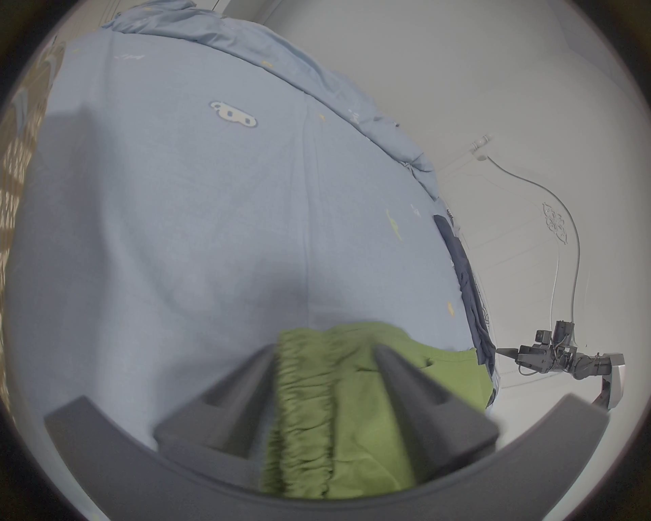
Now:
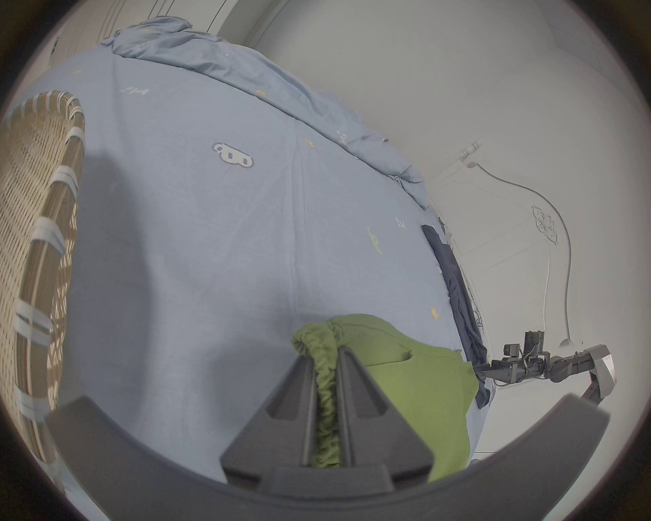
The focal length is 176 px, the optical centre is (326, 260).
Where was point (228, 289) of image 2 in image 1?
[213, 273]
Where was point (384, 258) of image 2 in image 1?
[403, 245]
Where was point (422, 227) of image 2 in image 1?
[434, 217]
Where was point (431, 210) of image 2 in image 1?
[440, 202]
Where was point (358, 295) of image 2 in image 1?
[381, 286]
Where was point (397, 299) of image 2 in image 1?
[418, 292]
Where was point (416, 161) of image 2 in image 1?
[425, 151]
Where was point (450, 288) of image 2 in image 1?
[461, 282]
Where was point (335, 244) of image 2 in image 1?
[353, 223]
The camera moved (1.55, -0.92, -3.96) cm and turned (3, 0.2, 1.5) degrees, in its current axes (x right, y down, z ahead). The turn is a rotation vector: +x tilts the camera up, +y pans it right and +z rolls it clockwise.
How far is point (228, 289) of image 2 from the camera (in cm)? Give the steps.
In image 1: (213, 273)
Lens distortion: too large to triangulate
Estimated depth ~ 11.6 cm
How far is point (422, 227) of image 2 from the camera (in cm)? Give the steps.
In image 1: (434, 217)
Lens distortion: too large to triangulate
Estimated depth ~ 59.6 cm
